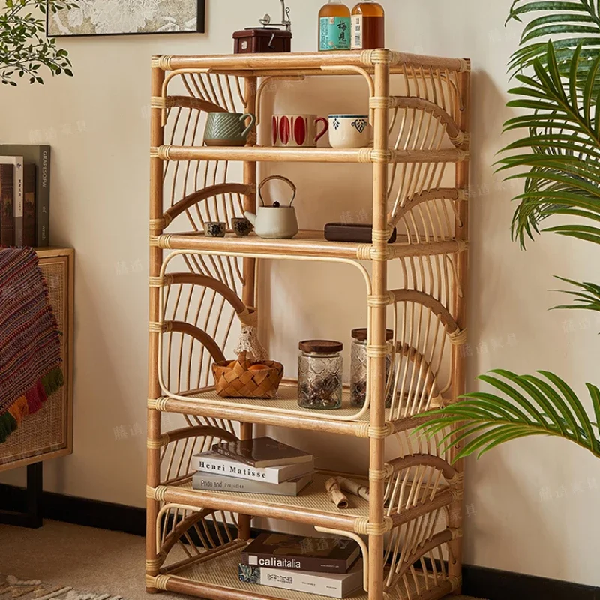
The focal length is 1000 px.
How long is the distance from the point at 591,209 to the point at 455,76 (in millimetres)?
946

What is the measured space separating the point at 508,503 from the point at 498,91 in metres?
1.05

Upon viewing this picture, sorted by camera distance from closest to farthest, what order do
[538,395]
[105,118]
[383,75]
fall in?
[538,395] < [383,75] < [105,118]

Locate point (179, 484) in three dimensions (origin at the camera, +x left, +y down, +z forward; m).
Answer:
(0.31, 0.48, 2.61)

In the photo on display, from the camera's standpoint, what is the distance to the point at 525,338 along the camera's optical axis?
2.52 m

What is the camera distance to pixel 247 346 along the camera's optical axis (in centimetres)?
266

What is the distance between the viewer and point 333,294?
276 cm

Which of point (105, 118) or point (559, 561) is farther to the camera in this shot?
point (105, 118)

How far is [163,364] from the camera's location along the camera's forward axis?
3051 millimetres

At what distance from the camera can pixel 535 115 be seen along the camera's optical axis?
5.64 ft

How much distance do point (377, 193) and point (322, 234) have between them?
487 mm

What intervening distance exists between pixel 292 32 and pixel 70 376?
1.25 meters

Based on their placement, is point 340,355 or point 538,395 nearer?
point 538,395

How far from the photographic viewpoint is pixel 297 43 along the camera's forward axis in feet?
8.98

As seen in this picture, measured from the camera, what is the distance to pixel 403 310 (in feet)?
8.69

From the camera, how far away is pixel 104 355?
3.12 m

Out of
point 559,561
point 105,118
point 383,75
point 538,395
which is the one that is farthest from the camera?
point 105,118

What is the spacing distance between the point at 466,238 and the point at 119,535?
4.68 ft

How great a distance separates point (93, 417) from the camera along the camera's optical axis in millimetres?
3166

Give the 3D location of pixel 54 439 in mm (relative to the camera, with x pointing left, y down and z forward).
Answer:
(756, 430, 3088)

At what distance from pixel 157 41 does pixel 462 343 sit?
4.14 ft

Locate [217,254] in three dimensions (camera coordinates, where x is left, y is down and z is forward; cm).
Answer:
(20, -11, 241)

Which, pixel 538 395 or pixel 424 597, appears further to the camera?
pixel 424 597
